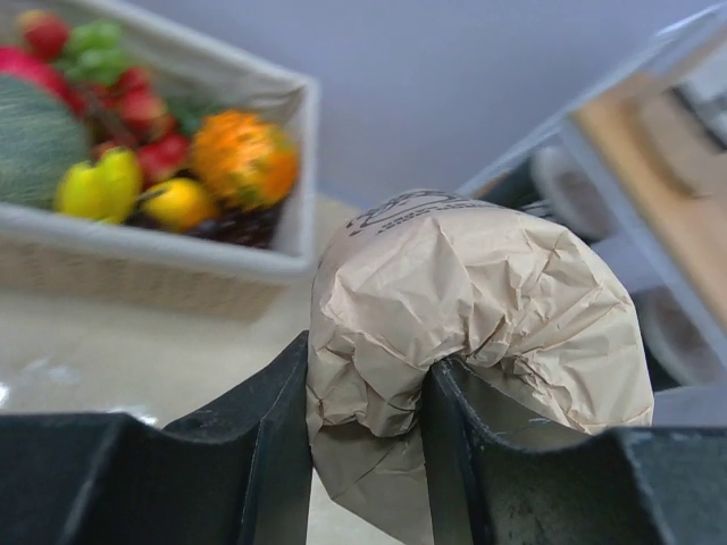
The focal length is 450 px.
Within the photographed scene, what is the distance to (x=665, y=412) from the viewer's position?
552 millimetres

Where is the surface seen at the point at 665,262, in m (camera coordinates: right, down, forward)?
(0.205, -0.012, 0.310)

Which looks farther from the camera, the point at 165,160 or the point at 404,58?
the point at 404,58

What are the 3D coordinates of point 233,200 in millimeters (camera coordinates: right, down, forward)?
(-147, -84, 473)

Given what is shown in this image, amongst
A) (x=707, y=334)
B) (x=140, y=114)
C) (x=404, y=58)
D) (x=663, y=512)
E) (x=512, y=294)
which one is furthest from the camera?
(x=404, y=58)

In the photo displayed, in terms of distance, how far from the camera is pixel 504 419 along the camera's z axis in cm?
7.3

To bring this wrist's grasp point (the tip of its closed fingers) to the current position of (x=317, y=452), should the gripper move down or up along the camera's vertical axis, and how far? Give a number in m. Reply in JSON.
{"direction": "down", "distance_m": 0.031}

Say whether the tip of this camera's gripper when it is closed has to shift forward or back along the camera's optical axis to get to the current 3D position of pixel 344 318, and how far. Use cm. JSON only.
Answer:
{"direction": "back", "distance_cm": 3.1}

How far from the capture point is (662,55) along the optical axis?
34.9cm

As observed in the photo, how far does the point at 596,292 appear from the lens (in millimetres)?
125

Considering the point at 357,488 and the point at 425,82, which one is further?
the point at 425,82

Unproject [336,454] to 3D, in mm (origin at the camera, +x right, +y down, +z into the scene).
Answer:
(-10, 49, 125)

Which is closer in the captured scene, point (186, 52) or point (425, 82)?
point (186, 52)

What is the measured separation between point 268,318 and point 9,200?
307mm

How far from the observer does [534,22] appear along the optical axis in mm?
455

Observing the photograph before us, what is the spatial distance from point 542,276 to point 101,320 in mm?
501

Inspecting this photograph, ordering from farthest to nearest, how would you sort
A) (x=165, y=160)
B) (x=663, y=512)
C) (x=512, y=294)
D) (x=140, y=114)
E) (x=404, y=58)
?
(x=404, y=58), (x=165, y=160), (x=140, y=114), (x=512, y=294), (x=663, y=512)

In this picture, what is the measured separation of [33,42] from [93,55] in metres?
0.06

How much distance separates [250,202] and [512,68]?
0.33 meters

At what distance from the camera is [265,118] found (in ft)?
1.79

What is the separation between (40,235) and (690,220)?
50.4 cm

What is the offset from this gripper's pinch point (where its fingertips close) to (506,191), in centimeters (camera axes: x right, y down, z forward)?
(12.2, -9.8, 25.5)

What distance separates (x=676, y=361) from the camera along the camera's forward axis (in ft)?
1.19

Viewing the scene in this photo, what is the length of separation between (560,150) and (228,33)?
15.26 inches

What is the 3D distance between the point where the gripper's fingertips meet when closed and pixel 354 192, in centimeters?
57.9

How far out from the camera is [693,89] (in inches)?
12.33

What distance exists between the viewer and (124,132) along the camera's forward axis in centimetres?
43.5
